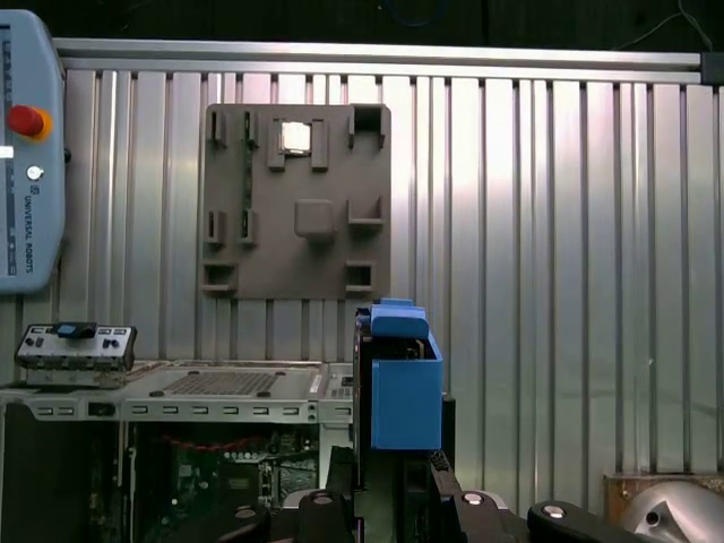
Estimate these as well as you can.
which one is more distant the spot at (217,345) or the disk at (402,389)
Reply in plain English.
Comparing the spot at (217,345) with the disk at (402,389), the object at greater depth is the spot at (217,345).
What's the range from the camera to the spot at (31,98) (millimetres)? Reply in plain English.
The camera is separated from the spot at (31,98) by 453 millimetres.
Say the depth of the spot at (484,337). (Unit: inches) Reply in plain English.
The range from the camera to the spot at (484,337) is 20 inches.
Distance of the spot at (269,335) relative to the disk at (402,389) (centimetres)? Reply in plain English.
From the disk at (402,389) to the spot at (269,335) it is 39 centimetres.
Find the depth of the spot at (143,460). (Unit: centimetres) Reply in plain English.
Relative to the camera, the spot at (143,460) sits at a depth of 41 centimetres.
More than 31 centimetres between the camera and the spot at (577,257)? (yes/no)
yes
